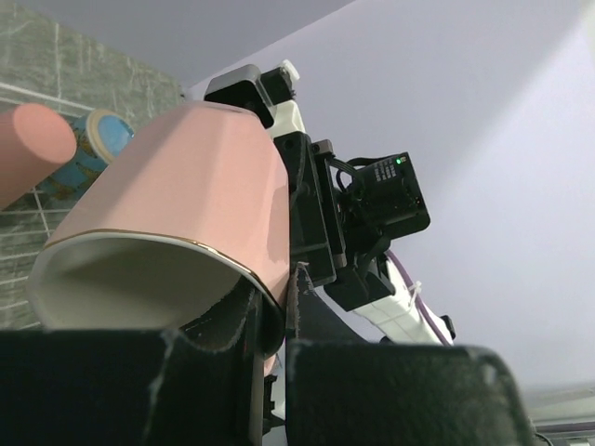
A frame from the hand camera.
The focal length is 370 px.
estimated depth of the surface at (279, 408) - 60.5 cm.
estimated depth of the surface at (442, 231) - 82.7 cm.
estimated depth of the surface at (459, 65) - 78.4 cm.
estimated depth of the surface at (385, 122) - 84.1 cm.
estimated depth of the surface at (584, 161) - 73.1 cm.
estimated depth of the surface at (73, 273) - 13.0 cm.
